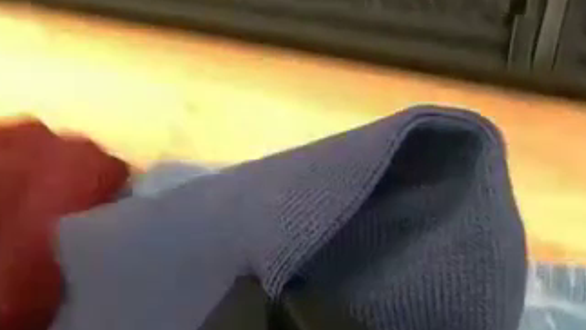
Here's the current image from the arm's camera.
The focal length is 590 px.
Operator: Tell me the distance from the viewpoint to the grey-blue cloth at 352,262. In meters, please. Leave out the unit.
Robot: 0.107
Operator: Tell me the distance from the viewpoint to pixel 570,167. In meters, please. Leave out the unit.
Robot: 0.267
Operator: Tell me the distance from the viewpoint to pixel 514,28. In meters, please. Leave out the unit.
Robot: 0.277
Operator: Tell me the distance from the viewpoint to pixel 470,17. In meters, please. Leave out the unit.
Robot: 0.287
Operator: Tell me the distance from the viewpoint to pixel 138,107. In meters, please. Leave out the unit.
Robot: 0.303
